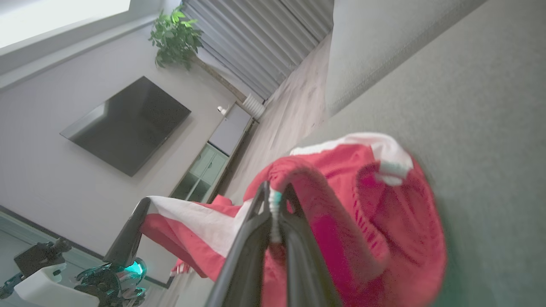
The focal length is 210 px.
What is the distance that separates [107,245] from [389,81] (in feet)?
7.857

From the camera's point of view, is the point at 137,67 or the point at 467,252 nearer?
the point at 467,252

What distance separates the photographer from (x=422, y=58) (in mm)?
274

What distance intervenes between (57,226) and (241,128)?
84.21 inches

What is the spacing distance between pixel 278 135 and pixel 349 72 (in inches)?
59.88

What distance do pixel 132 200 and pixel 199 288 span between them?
2.084 m

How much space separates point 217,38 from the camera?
3549mm

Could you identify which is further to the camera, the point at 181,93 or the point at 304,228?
the point at 181,93

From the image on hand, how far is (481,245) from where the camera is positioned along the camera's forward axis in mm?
118

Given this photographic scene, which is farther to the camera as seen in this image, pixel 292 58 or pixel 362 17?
pixel 292 58

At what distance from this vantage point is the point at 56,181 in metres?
1.787

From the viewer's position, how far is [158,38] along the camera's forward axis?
2873 mm

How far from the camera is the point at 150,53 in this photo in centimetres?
295.7

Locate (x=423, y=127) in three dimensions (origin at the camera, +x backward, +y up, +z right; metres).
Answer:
(-0.196, 0.041, 0.142)

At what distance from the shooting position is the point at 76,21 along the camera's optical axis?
2163 millimetres

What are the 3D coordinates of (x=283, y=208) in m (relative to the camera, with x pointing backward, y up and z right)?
(-0.084, -0.015, 0.004)

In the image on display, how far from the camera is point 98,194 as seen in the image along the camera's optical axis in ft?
6.373

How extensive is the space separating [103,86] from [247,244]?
10.376 ft

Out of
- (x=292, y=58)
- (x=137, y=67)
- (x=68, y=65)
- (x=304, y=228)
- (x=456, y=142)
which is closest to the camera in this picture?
(x=304, y=228)

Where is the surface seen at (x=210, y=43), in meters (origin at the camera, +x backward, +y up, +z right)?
(-3.637, 2.222, -1.099)

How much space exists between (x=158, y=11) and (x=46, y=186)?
124.06 inches

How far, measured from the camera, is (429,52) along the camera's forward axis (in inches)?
10.68

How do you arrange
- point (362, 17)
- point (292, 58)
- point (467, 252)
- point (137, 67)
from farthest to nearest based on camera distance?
point (292, 58)
point (137, 67)
point (362, 17)
point (467, 252)
